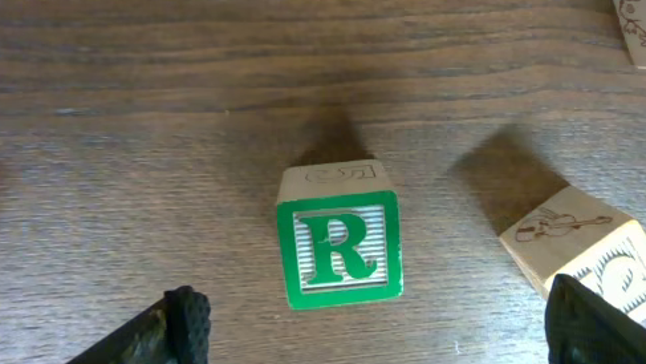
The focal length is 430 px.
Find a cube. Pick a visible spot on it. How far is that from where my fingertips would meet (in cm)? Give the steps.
Where the fingertips would meet: at (358, 308), depth ≈ 9.5 cm
Cube: at (337, 201), depth ≈ 10.5 cm
Ahead = object depth − fingertip depth = 10.5 − 9.5 = 1.0 cm
Right of the fingertips ≈ -0.5 cm
Down from the fingertips ≈ -2.3 cm
Total distance = √(ahead² + right² + down²) = √(1.0² + (-0.5)² + (-2.3)²) = 2.6 cm
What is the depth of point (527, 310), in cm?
15.4
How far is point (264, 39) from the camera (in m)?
0.12
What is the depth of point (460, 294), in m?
0.15
